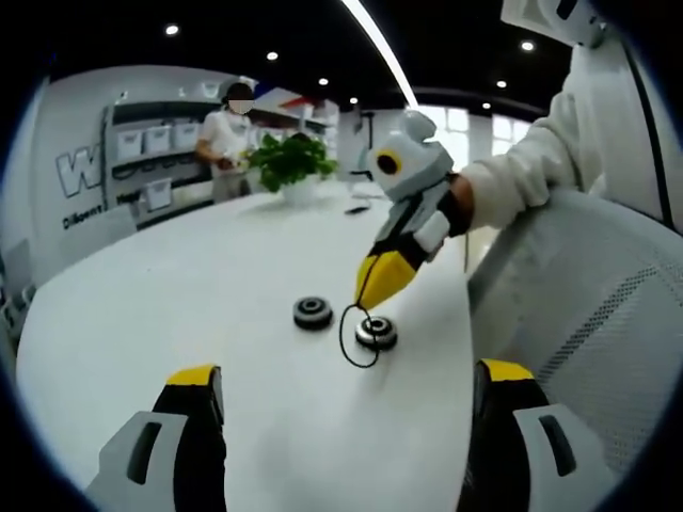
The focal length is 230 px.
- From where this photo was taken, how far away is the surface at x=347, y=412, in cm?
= 14.7
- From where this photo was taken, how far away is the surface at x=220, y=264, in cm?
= 39.0
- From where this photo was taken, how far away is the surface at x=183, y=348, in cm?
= 19.0
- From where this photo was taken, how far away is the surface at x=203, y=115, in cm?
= 187.8
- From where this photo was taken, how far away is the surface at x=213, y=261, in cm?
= 40.1
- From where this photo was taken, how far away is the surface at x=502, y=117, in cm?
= 345.9
